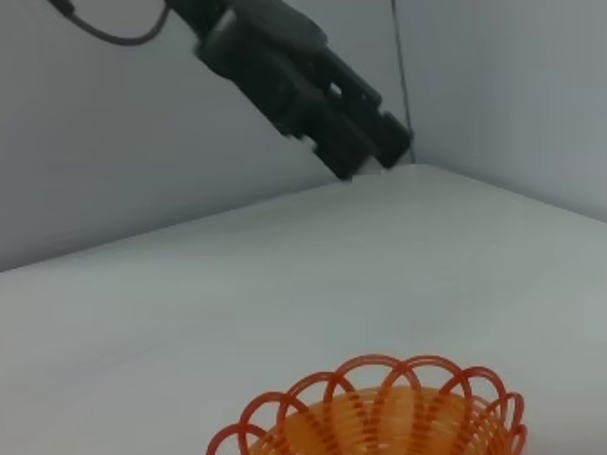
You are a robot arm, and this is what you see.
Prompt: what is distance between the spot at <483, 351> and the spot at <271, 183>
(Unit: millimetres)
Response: ~418 millimetres.

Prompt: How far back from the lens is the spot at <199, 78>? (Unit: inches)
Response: ~36.9 inches.

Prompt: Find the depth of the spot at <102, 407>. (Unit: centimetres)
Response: ~61.5 centimetres.

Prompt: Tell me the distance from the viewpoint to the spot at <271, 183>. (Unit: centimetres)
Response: ~99.0 centimetres.

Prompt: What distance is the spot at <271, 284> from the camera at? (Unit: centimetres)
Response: ~76.3 centimetres.

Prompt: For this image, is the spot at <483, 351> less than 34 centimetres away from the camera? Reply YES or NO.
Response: NO.

